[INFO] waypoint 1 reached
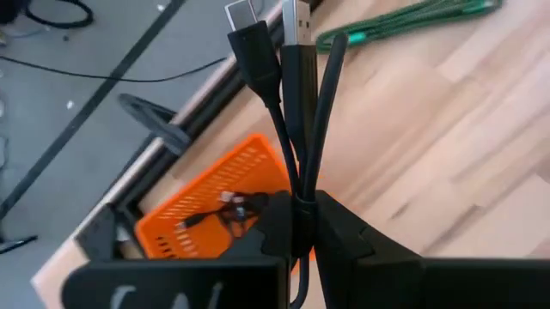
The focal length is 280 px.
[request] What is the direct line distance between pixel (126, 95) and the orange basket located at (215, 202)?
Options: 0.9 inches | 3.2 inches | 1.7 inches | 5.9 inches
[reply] 5.9 inches
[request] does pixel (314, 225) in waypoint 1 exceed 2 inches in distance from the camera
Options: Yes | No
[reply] Yes
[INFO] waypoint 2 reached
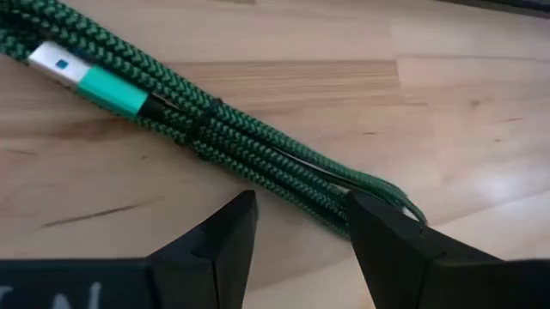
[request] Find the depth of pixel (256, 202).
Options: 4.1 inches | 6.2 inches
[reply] 4.1 inches
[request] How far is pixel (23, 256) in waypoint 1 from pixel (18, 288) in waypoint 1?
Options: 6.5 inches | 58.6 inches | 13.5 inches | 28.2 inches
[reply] 6.5 inches
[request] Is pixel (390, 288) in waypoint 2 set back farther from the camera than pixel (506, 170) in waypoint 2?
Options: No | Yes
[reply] No
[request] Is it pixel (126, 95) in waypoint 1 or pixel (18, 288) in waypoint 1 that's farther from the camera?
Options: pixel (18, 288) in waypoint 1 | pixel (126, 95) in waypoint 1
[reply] pixel (18, 288) in waypoint 1
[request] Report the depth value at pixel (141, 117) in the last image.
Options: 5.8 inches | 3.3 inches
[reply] 3.3 inches
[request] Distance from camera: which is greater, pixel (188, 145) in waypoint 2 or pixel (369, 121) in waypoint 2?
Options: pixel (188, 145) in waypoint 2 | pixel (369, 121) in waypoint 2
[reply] pixel (369, 121) in waypoint 2
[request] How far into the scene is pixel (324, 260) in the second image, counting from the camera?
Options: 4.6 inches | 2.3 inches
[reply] 4.6 inches
